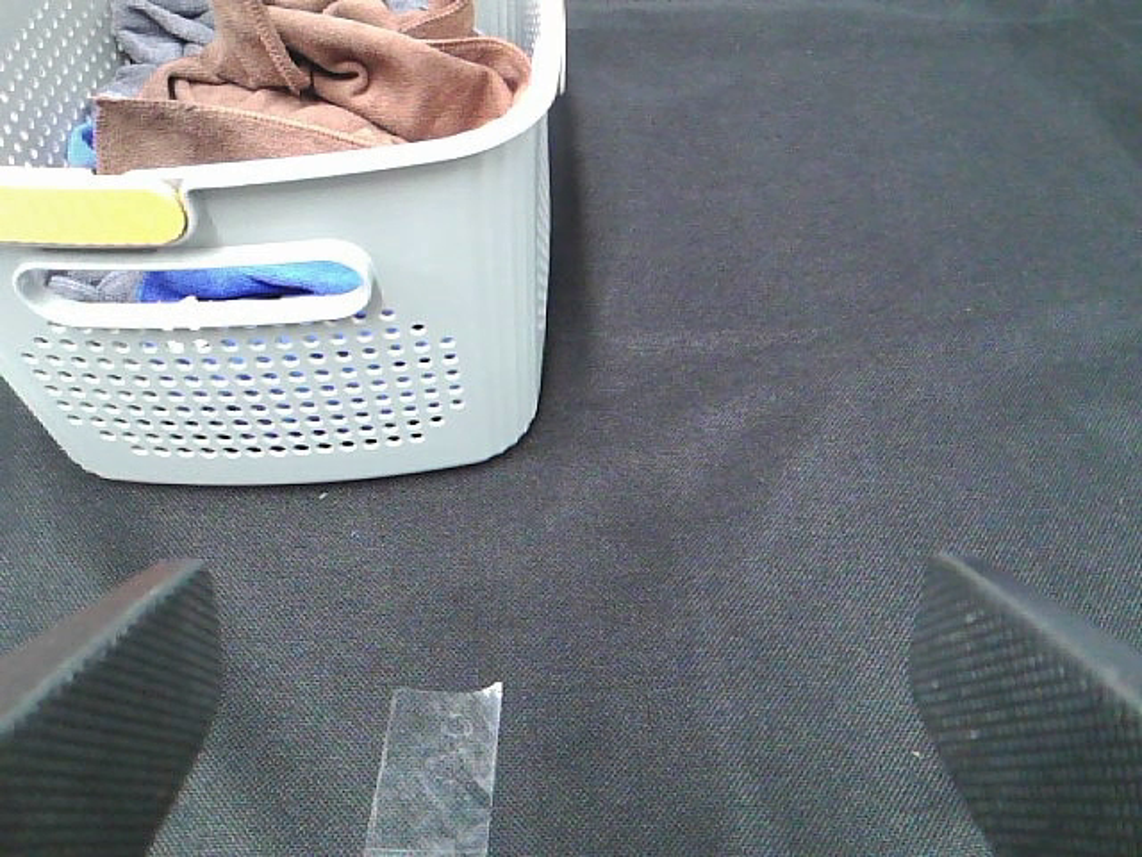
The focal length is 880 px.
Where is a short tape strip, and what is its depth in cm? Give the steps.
Pixel: (443, 759)
Edge pixels: (380, 763), (495, 776)
Span in pixels = sqrt((495 - 380)^2 + (776 - 763)^2) = 116 px
True span: about 4.5 cm
Depth = focal length * true span / span in pixels = 880 * 4.5 / 116 = 34.1 cm
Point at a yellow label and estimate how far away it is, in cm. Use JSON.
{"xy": [90, 211], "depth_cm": 27.3}
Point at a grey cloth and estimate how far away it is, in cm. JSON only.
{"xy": [168, 29], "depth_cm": 53.7}
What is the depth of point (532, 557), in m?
0.399
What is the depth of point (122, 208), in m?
0.272
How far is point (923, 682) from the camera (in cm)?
12.0
